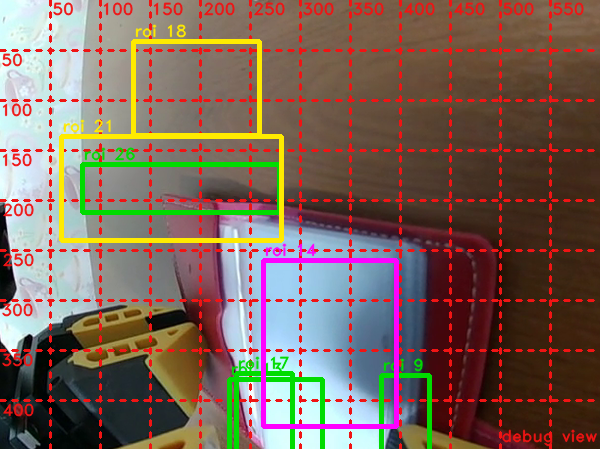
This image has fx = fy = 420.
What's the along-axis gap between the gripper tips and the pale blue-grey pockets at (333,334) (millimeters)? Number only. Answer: 22
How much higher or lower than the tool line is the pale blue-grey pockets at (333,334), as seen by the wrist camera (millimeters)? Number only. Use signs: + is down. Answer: -13
